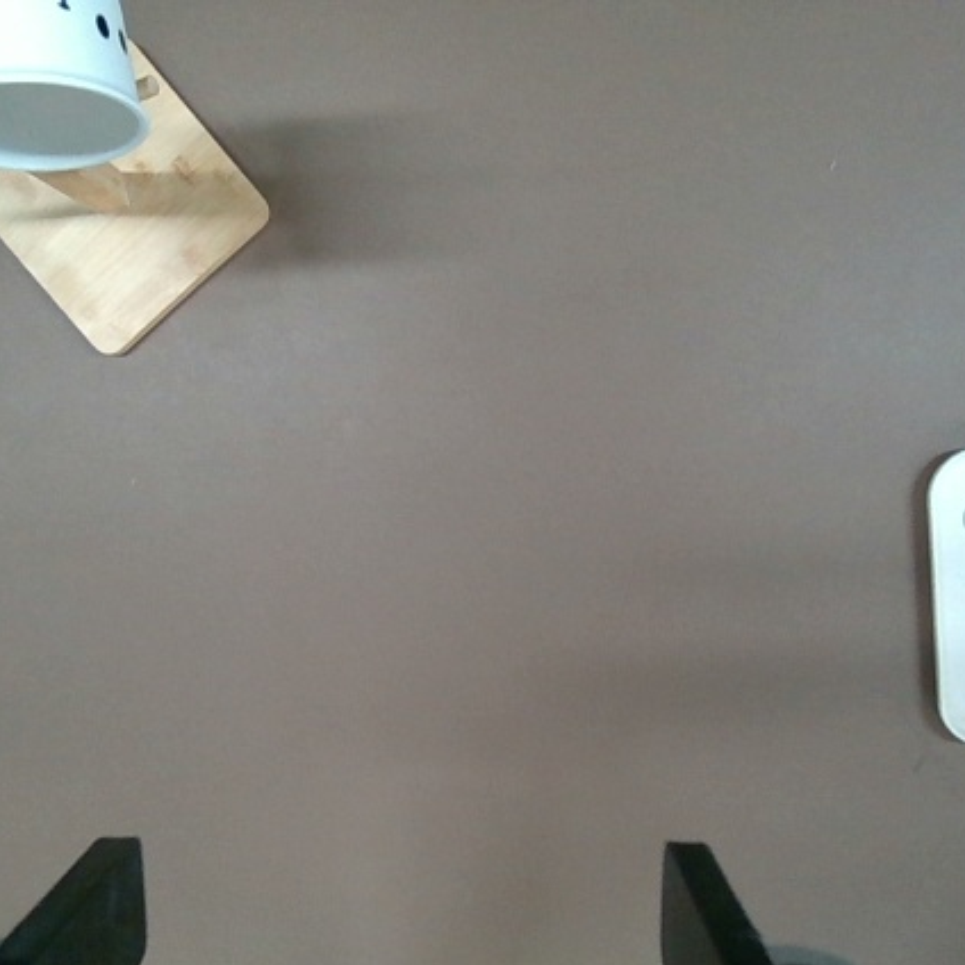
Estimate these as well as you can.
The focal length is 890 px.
the cup at (23, 85) gripper-relative location	Left: 15.8cm / up: 22.8cm / forward: 19.5cm
